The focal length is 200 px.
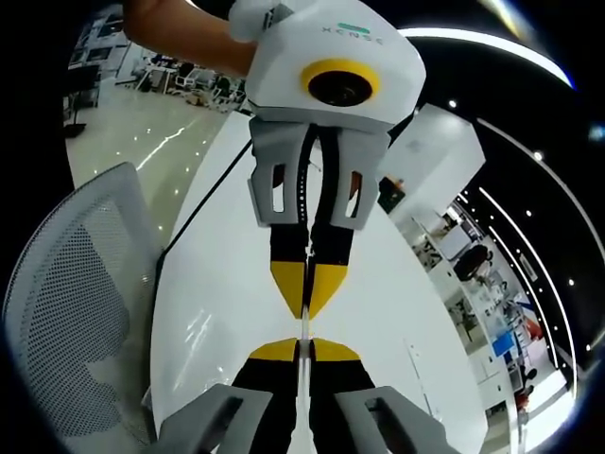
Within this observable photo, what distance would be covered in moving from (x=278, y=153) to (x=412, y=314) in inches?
26.83

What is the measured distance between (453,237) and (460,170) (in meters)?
1.055

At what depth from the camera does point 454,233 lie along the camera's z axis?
1.995m

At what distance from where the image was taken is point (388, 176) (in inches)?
104.83

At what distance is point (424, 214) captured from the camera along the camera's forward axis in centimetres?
257.4

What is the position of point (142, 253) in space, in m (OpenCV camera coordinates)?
(-0.237, 0.015, 0.227)

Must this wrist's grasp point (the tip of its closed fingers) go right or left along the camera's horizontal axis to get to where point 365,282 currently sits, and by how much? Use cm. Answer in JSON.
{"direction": "right", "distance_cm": 16.7}

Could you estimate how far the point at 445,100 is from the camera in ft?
6.769

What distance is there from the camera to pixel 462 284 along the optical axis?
182.6 centimetres

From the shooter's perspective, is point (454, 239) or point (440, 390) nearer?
point (440, 390)

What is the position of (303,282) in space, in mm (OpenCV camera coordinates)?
(1, 29, 144)

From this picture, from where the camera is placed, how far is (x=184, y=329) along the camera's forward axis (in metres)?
0.218

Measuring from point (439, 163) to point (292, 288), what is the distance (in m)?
2.843

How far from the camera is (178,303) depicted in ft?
0.778

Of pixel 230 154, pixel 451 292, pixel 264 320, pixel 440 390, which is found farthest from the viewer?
pixel 451 292

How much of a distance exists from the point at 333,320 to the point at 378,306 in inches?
7.48

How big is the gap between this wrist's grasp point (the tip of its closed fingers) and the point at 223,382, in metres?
0.183

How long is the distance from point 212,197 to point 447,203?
3.203 meters

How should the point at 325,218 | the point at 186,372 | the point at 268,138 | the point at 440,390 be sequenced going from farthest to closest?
1. the point at 440,390
2. the point at 186,372
3. the point at 325,218
4. the point at 268,138

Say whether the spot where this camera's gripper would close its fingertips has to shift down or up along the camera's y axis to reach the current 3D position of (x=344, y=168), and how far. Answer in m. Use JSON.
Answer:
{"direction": "up", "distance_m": 0.102}

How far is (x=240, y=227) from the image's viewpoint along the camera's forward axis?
1.375 ft

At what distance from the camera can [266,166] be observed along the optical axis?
119 mm

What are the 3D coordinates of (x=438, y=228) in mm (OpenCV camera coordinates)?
(1897, -204, 2367)

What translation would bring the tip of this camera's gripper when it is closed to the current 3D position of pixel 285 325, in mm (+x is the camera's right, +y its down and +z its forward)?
(-40, 84, 190)

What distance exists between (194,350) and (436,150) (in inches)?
120.12

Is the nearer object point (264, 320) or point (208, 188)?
point (264, 320)
